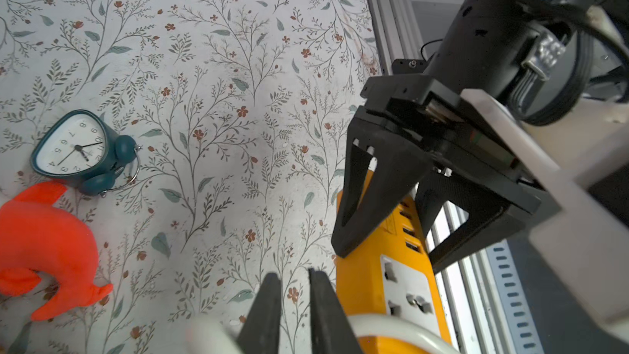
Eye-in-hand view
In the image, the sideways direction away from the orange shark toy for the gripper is right.
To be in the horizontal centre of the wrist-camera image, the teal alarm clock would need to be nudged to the right.
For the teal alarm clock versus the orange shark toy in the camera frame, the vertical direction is up.
